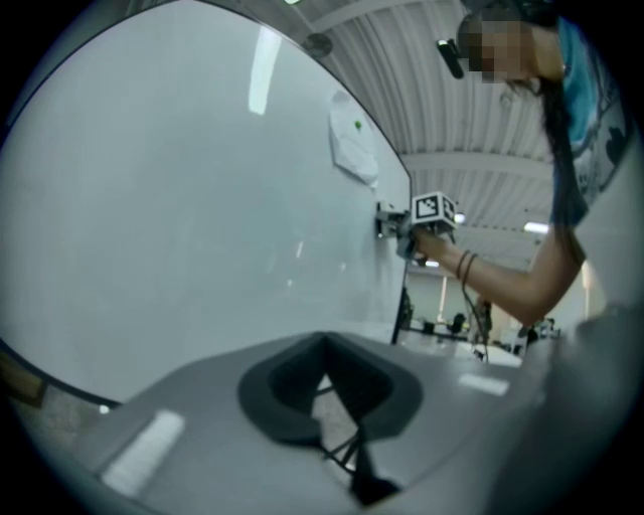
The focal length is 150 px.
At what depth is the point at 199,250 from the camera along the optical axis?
15.9 centimetres

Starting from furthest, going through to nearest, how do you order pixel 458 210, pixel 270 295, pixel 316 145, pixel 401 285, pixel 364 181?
pixel 458 210 > pixel 401 285 > pixel 364 181 > pixel 316 145 > pixel 270 295

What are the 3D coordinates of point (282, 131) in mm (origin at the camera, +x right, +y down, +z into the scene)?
(-75, -228, 223)

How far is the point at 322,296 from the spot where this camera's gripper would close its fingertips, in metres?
0.18

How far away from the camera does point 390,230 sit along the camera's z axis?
1.337ft

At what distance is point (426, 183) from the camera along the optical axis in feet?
6.65

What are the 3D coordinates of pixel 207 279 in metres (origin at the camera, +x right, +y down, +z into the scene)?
(-0.148, 0.028, 0.165)

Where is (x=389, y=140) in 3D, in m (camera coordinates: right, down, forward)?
(0.830, -1.470, 1.540)

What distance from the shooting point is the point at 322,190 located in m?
0.29

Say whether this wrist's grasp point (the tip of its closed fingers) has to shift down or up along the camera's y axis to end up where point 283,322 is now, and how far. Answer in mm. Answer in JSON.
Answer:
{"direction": "down", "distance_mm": 55}

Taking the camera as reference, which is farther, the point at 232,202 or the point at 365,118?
the point at 365,118

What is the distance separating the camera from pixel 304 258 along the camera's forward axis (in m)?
0.26

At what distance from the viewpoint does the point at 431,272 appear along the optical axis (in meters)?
4.12

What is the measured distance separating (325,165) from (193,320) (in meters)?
0.35

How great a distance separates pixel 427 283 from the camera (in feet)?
13.86

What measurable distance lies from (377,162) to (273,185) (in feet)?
1.32

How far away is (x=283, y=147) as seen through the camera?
0.746 ft

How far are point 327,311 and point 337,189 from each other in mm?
261

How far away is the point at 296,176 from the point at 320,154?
3.62 inches

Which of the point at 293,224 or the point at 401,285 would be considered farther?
the point at 401,285

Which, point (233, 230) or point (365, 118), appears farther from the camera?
point (365, 118)

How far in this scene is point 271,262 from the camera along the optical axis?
0.22 m

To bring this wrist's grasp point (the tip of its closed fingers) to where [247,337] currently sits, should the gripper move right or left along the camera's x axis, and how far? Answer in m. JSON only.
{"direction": "left", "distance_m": 0.122}

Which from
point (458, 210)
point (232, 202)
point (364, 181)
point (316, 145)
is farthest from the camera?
point (458, 210)

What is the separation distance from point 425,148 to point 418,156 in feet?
0.46

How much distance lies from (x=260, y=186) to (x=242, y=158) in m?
0.05

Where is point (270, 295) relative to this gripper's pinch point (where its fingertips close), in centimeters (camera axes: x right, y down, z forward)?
(-9.0, 0.5, 11.1)
